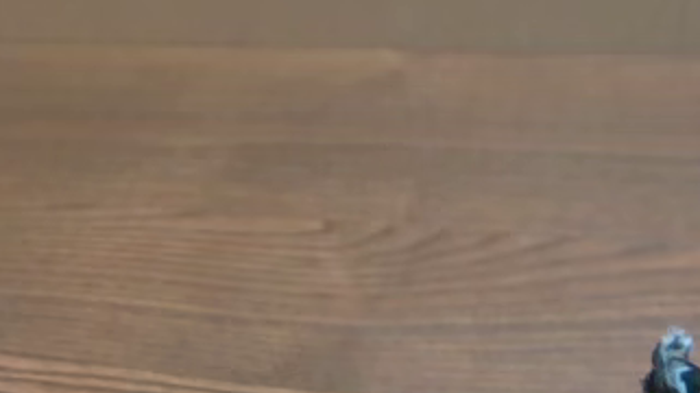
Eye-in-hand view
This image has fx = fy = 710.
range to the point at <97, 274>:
383 mm
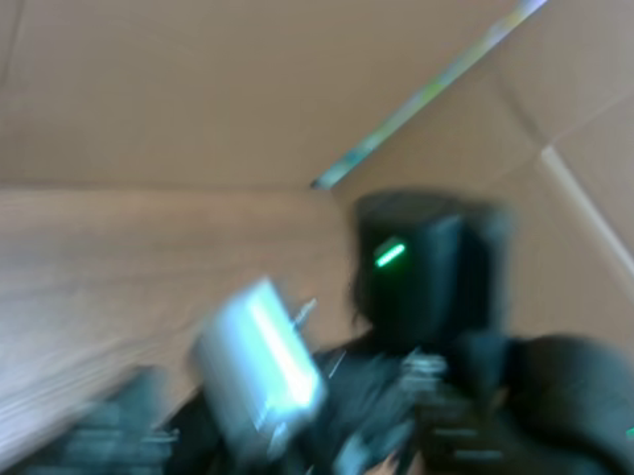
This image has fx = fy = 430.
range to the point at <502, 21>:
789 mm
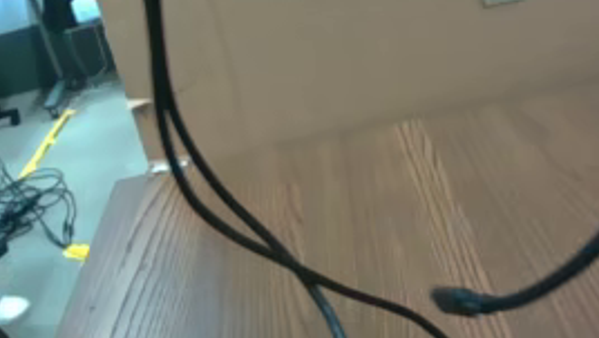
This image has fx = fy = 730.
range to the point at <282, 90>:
981 mm
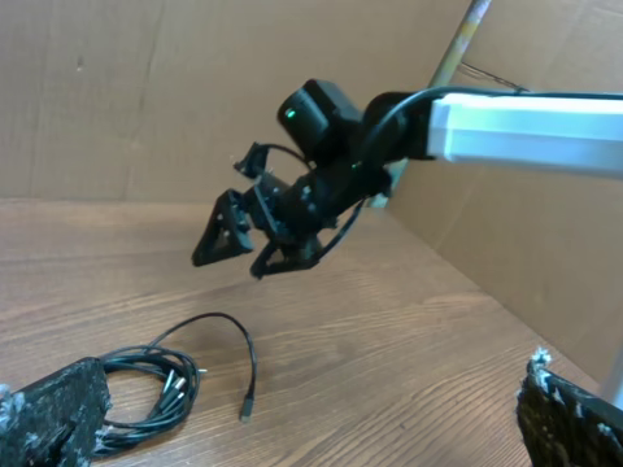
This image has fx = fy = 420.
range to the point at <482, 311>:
930 mm
